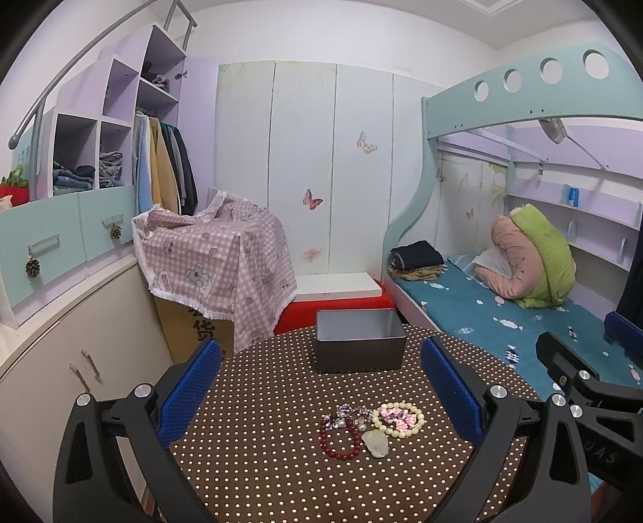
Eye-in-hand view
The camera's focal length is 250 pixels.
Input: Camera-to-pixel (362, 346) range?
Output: Approximately 36.5 centimeters.
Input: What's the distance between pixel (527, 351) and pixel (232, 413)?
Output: Approximately 110.3 centimeters.
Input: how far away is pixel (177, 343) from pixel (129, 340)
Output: Approximately 28.7 centimeters.
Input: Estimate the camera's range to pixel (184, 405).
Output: Approximately 7.1 centimeters.
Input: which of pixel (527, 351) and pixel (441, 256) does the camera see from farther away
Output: Pixel (441, 256).
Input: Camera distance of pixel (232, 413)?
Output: Approximately 29.3 centimeters.
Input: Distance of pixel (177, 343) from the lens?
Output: Approximately 95.5 centimeters.
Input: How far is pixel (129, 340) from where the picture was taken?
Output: Approximately 68.3 centimeters.
